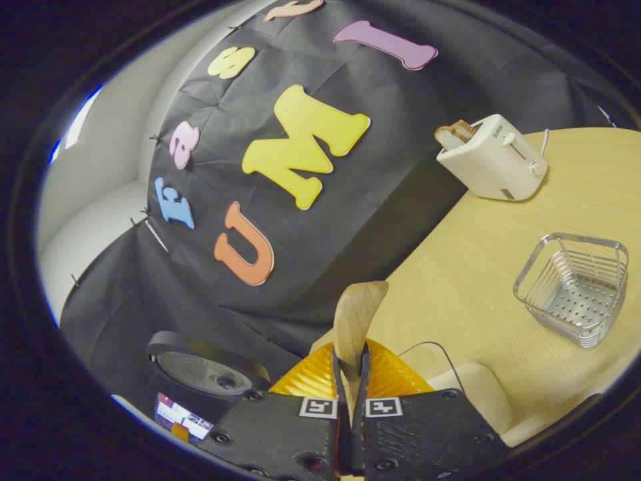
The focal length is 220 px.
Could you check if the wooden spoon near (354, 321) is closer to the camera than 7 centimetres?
no
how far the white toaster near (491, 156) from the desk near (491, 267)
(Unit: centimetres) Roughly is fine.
around 23 centimetres
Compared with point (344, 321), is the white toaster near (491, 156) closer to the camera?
no
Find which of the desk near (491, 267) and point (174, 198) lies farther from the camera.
point (174, 198)
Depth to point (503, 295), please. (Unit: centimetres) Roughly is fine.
around 24 centimetres
